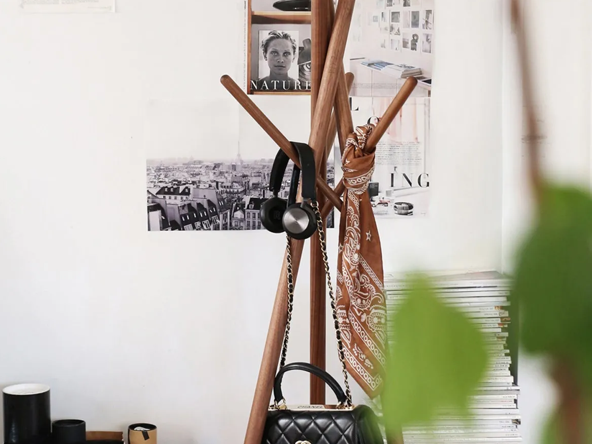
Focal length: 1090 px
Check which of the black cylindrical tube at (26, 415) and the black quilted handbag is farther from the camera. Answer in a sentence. The black cylindrical tube is further away.
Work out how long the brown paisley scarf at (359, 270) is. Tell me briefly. Roughly 0.51 m at its longest.
